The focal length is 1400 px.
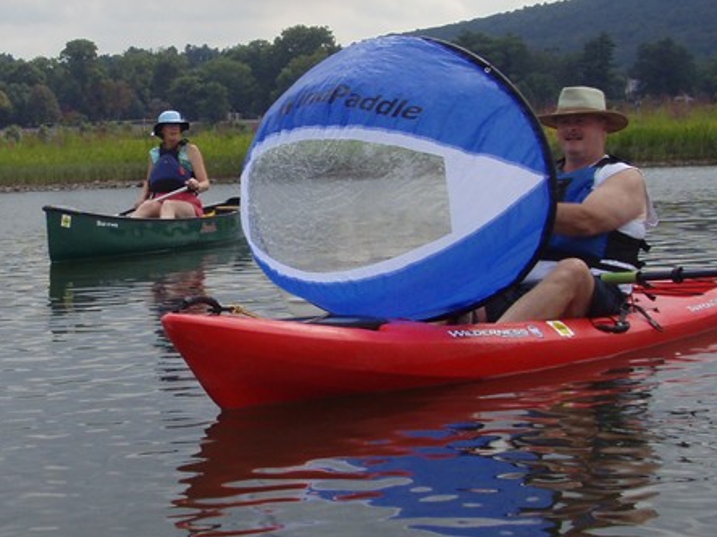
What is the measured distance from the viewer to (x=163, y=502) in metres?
6.04

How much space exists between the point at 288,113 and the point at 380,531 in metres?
3.55

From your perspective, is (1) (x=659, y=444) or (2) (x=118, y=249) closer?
(1) (x=659, y=444)

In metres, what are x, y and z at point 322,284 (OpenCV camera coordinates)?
(-0.21, 0.09, 8.25)

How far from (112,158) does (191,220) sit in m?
20.0

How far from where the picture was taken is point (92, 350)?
33.8ft

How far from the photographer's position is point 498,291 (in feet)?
27.4

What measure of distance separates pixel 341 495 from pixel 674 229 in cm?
1349

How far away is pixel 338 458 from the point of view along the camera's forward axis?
22.0 ft

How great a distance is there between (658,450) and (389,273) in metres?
2.15

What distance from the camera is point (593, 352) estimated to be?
29.4 ft

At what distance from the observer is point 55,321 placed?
1193 centimetres

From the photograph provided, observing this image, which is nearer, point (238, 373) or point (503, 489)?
point (503, 489)

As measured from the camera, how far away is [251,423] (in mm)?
7537

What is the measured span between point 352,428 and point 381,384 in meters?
0.69

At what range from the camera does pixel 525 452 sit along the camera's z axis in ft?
21.9

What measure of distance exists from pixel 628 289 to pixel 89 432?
12.8ft

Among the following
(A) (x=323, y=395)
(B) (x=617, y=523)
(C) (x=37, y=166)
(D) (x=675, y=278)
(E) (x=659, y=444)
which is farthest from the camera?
(C) (x=37, y=166)

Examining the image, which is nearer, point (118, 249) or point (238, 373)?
point (238, 373)

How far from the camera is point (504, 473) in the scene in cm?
628

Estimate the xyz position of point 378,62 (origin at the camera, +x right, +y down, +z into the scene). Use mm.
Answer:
(121, -1243, 8407)

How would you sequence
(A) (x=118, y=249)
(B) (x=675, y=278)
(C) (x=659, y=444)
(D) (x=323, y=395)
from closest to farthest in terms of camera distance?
(C) (x=659, y=444) → (D) (x=323, y=395) → (B) (x=675, y=278) → (A) (x=118, y=249)

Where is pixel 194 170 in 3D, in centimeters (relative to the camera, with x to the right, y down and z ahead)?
(-216, -130, 1848)
